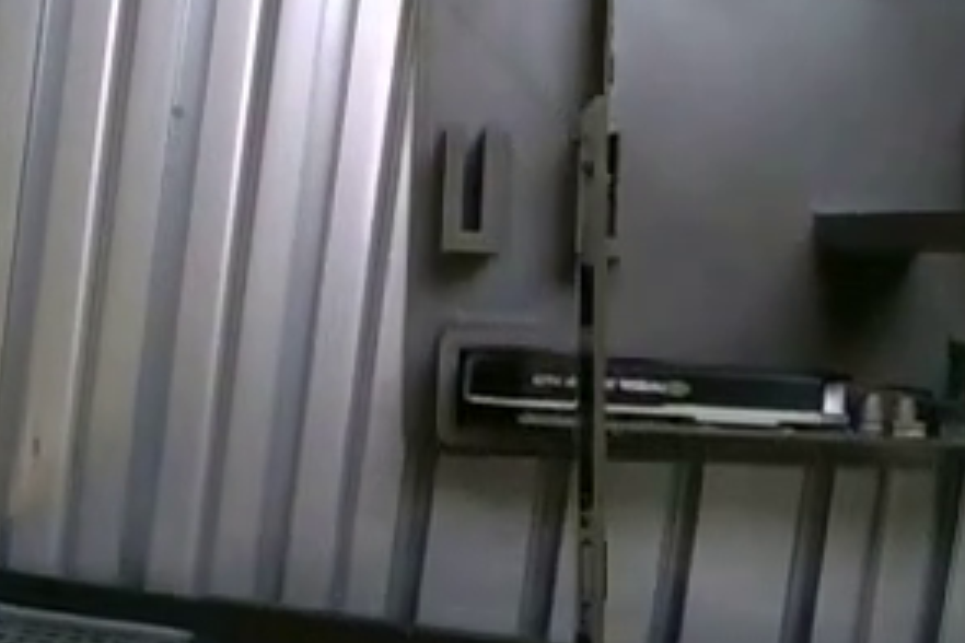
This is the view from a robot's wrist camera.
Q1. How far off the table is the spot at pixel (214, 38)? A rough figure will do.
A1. 0.00m

